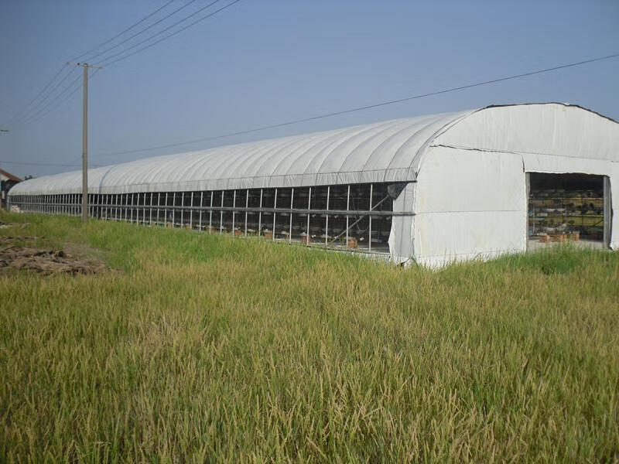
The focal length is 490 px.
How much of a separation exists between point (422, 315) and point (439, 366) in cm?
167

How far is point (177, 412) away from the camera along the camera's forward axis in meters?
2.68

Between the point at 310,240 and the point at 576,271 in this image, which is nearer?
the point at 576,271

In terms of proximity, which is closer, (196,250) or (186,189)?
(196,250)

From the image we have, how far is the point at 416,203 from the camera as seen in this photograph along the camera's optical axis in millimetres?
10211

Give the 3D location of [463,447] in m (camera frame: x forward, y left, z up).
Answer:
(2.42, -0.77, -1.07)

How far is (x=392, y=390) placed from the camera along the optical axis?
10.2 feet

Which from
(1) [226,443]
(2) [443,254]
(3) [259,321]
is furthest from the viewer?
(2) [443,254]

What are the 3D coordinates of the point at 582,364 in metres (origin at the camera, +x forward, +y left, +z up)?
(3.62, -2.03, -0.99)

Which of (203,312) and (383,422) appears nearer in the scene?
(383,422)

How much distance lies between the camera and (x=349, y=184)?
11820 millimetres

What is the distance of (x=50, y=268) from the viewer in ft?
26.2

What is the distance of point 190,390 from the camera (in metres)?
2.97

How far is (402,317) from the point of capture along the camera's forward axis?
4.84 metres

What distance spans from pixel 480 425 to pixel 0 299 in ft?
17.3

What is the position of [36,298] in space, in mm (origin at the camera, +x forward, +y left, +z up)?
(5598, 3140, -762)

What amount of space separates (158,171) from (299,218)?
441 inches

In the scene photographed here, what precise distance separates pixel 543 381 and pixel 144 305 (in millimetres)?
3996

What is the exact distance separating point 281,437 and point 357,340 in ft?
5.21

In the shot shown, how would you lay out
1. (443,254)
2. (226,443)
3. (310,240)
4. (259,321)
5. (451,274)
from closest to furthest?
(226,443)
(259,321)
(451,274)
(443,254)
(310,240)

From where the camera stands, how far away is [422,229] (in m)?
10.3

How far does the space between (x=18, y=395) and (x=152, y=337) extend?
1.18 metres

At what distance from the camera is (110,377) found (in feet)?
10.6
